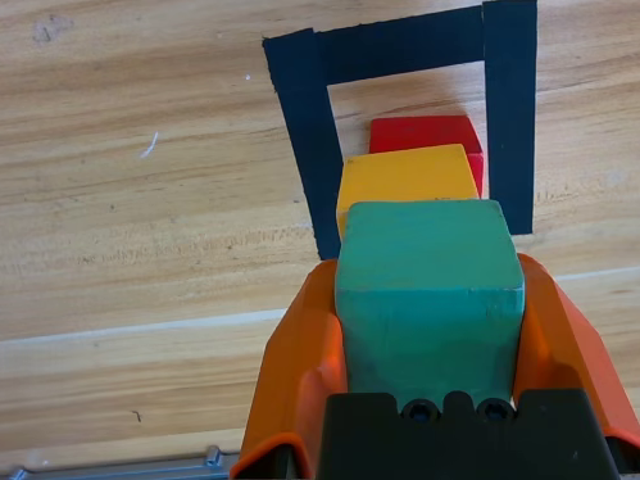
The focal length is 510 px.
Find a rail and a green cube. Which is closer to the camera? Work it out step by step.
Rail: pixel (98, 476), depth ≈ 33.0 cm
Green cube: pixel (429, 282), depth ≈ 10.9 cm
Compare the depths: 10.9 < 33.0
Closer to the camera: green cube
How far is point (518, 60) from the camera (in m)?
0.20
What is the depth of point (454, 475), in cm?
6.7
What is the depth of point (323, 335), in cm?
10.7
